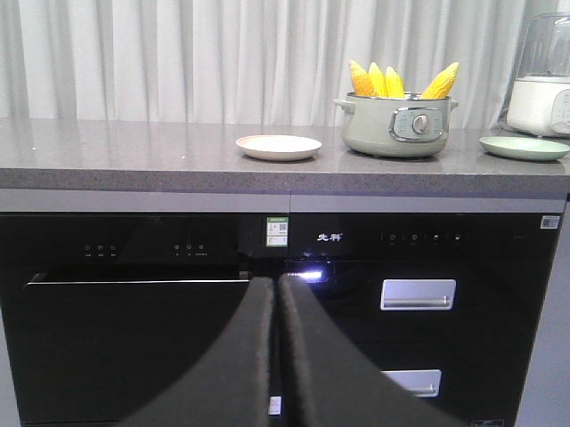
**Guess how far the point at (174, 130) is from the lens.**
About 50.1 in

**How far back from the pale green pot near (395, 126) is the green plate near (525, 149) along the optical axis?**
About 6.0 in

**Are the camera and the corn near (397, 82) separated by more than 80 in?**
No

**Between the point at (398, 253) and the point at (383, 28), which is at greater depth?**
The point at (383, 28)

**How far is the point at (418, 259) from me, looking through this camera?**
About 36.2 in

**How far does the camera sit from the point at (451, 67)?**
About 39.5 in

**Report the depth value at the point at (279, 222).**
About 35.2 in

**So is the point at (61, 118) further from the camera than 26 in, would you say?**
Yes

